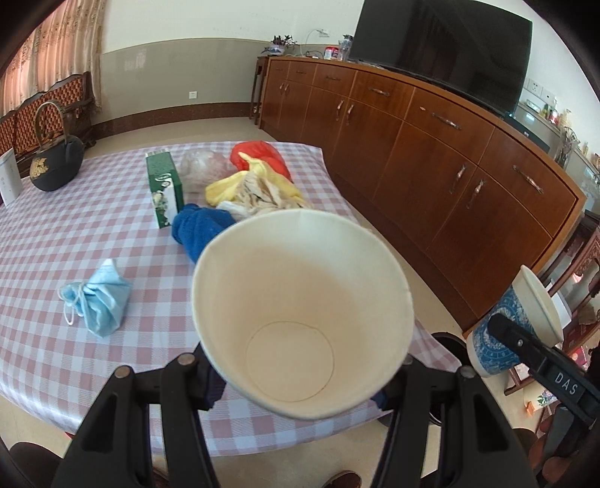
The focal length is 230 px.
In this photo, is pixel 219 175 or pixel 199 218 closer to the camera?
pixel 199 218

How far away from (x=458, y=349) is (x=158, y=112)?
9.448 ft

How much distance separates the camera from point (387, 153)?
2.993ft

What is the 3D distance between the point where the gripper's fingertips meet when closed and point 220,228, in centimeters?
10.2

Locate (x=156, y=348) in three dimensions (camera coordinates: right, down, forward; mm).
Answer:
(-108, 73, 147)

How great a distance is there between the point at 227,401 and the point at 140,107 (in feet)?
8.86

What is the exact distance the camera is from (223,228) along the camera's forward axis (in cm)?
18.9

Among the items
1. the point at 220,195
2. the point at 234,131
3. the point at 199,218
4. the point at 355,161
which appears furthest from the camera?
the point at 234,131

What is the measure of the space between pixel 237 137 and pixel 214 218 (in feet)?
6.23

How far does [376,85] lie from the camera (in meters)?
0.81

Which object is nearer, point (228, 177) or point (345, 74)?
point (228, 177)

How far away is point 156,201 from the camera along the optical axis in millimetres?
209

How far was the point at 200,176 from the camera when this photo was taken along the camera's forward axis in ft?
0.89

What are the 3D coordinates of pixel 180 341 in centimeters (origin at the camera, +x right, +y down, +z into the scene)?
(-8.9, 6.8, 15.7)

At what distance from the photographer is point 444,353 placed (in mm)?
196

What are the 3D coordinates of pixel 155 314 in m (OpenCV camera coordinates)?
(-0.119, 0.050, 0.167)

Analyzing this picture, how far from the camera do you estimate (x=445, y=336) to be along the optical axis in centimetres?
44.7

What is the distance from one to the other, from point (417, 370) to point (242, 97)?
2817 millimetres

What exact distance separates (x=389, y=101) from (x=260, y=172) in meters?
0.94

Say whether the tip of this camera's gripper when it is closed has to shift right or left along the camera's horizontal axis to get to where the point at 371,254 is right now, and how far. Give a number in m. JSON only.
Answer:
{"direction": "right", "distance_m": 0.030}

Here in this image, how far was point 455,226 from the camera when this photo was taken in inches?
28.30

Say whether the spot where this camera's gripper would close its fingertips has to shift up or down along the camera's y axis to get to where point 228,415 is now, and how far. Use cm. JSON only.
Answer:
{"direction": "down", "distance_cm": 7.5}

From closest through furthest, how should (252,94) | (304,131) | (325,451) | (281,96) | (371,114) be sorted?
(325,451) < (371,114) < (304,131) < (281,96) < (252,94)

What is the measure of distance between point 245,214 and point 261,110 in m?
2.15

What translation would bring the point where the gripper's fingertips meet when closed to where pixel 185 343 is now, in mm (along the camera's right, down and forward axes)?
(-85, 34, 26)

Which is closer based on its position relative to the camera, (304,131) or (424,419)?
(424,419)

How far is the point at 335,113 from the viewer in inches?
43.83
